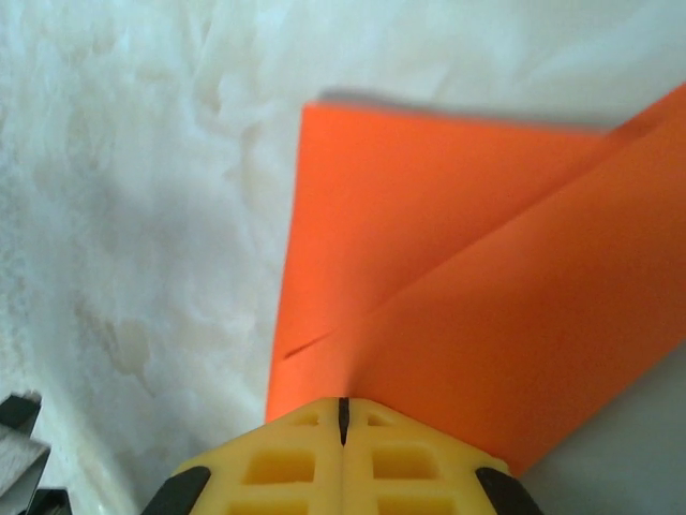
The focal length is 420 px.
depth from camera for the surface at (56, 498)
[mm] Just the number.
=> 154
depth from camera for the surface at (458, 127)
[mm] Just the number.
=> 70
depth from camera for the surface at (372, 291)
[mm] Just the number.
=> 85
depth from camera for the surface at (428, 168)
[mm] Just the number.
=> 74
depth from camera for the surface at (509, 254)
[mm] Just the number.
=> 67
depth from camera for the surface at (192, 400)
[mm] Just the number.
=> 142
